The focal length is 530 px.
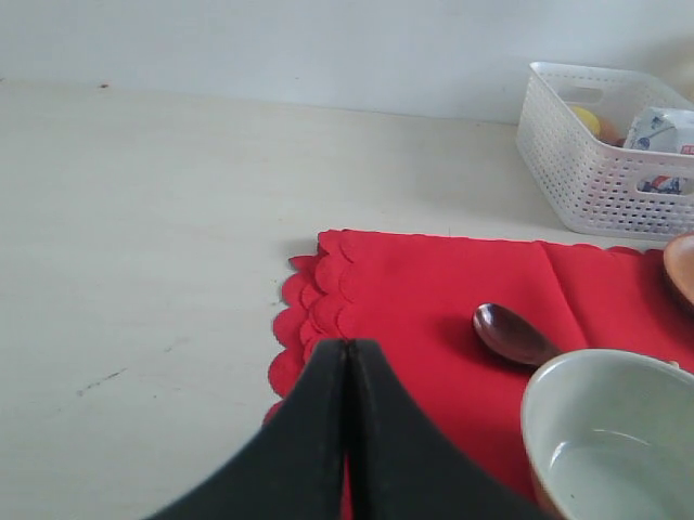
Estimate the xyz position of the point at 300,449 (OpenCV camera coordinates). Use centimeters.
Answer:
(-0.6, 2.9, 7.4)

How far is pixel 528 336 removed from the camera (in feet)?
1.14

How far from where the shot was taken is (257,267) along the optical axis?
0.40 metres

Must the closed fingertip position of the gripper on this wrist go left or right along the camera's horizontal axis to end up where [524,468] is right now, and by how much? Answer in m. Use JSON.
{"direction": "right", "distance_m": 0.092}

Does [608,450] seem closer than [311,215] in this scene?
Yes

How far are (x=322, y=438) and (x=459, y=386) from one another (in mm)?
264

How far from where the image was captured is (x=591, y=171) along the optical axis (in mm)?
452

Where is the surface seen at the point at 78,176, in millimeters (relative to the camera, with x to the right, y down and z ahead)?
(-239, -54, 484)

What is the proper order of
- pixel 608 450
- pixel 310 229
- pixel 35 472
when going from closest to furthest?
pixel 35 472
pixel 608 450
pixel 310 229

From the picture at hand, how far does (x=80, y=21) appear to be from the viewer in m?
0.61

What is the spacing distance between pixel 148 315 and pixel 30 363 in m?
0.07

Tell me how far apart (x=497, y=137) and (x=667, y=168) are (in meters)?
0.23

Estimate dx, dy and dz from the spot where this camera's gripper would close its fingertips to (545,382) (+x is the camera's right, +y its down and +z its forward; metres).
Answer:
(0.098, 0.041, 0.147)

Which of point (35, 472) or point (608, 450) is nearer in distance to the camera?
point (35, 472)

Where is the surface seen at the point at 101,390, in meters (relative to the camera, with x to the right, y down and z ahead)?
(-0.137, 0.087, 0.304)

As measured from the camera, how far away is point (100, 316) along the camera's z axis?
34.8 centimetres

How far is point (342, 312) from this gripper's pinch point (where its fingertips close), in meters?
0.24

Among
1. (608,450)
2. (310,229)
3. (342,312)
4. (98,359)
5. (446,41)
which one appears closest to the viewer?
(608,450)

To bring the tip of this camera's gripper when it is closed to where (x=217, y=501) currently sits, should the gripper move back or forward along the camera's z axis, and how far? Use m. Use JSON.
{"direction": "back", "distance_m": 0.059}

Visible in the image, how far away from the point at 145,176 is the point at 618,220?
0.43 metres

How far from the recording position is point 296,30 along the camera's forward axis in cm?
61.5

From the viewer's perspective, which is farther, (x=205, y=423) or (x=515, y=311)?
(x=515, y=311)

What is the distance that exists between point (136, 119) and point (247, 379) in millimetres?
383

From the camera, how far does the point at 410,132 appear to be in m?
0.63

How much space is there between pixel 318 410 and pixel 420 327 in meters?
0.28

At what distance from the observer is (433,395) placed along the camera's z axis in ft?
1.03

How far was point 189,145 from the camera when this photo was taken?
553mm
